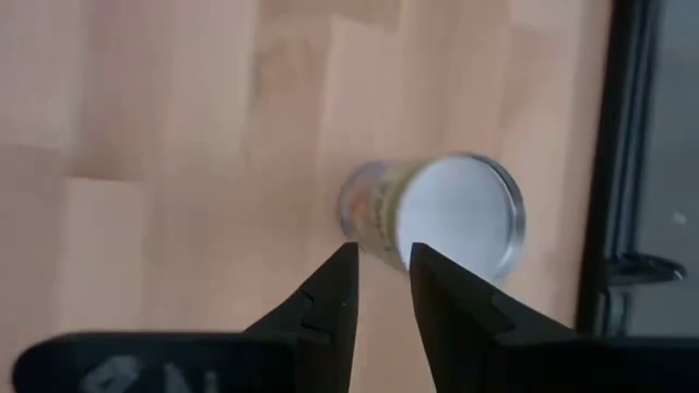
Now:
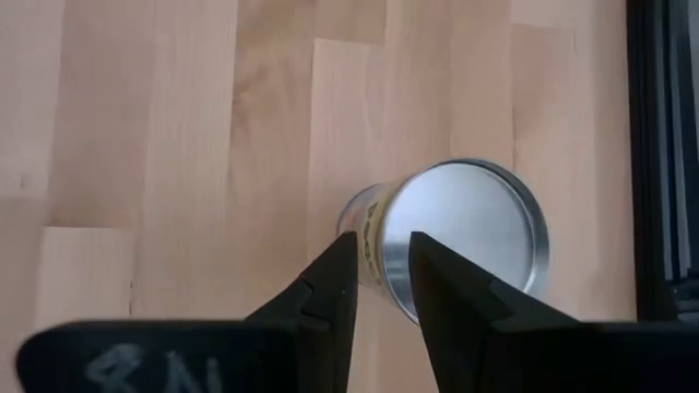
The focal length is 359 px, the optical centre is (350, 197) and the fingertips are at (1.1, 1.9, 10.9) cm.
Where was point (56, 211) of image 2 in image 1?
[79, 160]
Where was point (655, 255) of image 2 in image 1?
[601, 239]
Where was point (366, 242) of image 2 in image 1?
[378, 216]
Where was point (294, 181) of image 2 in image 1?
[305, 150]
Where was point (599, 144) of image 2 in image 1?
[570, 141]
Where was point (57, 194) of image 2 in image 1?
[80, 145]
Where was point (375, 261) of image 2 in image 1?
[390, 231]
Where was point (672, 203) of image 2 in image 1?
[620, 195]
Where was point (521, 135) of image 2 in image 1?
[507, 127]
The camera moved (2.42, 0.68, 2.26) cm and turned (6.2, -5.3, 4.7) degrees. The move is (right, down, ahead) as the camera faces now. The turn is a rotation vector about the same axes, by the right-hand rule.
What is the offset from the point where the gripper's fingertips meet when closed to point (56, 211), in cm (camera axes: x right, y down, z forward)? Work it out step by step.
Same point in image 1: (79, 160)
Lens distortion: small
Without the rotation = (79, 160) rotated by (-6.2, 5.3, -4.7) degrees = (128, 220)
Shift in x = 128 − 56 = 72 px
Pixels from centre = 128 − 350 = -222 px
Depth = (focal length × move right − pixels from centre × move ahead) ÷ shift = (359 × 2.42 − (-222) × 2.26) ÷ 72 = (868.78 − (-501.72)) ÷ 72 = 1370.5 ÷ 72 = 19.0 cm
Right of the camera ≈ -15.8 cm
Down from the camera ≈ 0.8 cm
Offset = (right, down, depth) − fingertips = (-15.8, 0.8, 19.0) − (1.1, 1.9, 10.9) = (-16.9, -1.1, 8.1) cm
Between the fingers? no
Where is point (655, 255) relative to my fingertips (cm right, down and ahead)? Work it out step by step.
Same point in image 1: (601, 239)
Lens distortion: small
Without the rotation = (601, 239) rotated by (-6.2, 5.3, -4.7) degrees = (663, 259)
Shift in x = 663 − 655 = 8 px, too small to triangulate
Estimated depth ≈ 24.8 cm
Right of the camera ≈ 21.4 cm
Down from the camera ≈ 4.1 cm
Offset = (right, down, depth) − fingertips = (21.4, 4.1, 24.8) − (1.1, 1.9, 10.9) = (20.3, 2.2, 13.9) cm
Between the fingers? no
